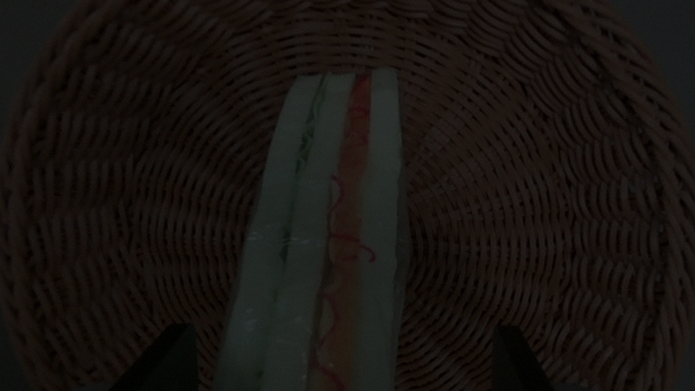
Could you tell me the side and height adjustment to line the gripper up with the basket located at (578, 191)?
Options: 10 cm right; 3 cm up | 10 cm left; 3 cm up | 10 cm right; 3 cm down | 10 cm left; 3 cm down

10 cm right; 3 cm up

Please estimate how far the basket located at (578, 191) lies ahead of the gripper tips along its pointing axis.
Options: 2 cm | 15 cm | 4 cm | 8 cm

8 cm

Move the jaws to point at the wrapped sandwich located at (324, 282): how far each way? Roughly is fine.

1 cm left; 2 cm up

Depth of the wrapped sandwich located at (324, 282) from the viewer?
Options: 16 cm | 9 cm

16 cm

